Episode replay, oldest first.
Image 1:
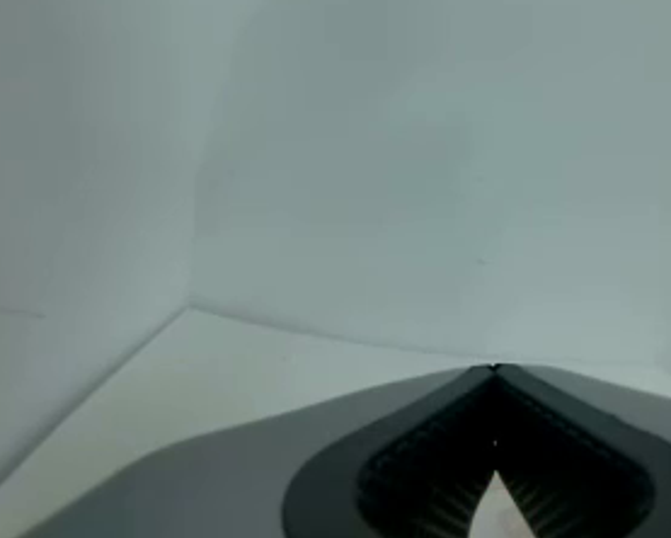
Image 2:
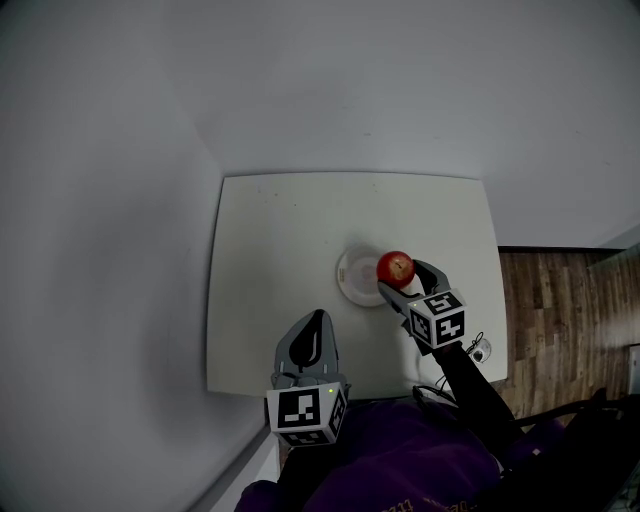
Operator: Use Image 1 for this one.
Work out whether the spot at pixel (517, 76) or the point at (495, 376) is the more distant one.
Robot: The spot at pixel (517, 76)
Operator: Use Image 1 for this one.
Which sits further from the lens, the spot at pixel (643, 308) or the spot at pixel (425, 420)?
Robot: The spot at pixel (643, 308)
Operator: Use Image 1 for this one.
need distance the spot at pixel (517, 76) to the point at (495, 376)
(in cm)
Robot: 46.9 centimetres
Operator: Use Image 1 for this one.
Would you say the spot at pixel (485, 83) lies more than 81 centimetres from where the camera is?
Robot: No
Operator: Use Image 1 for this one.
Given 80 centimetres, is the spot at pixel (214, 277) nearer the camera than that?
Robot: Yes
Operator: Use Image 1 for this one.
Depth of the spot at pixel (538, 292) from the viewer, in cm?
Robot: 49.4 centimetres
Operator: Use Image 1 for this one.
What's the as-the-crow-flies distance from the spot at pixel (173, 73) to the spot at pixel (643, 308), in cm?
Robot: 78.8 centimetres
